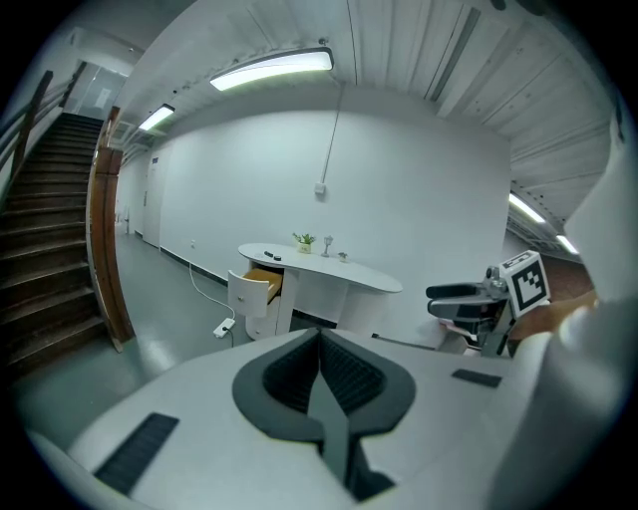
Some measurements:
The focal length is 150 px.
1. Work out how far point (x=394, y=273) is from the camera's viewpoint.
4.3 feet.
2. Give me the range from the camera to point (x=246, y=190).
5.0 feet.
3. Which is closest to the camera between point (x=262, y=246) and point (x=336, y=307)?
Point (x=262, y=246).
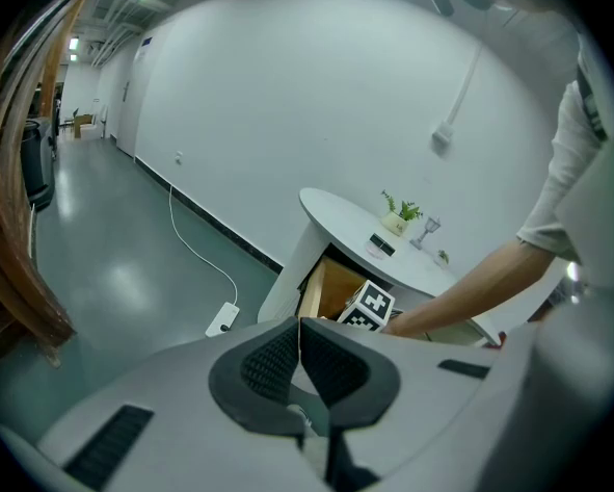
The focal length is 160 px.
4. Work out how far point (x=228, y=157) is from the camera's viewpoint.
3.1 feet.
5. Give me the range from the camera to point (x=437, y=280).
1.6 feet.
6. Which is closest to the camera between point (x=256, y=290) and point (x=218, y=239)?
Point (x=256, y=290).
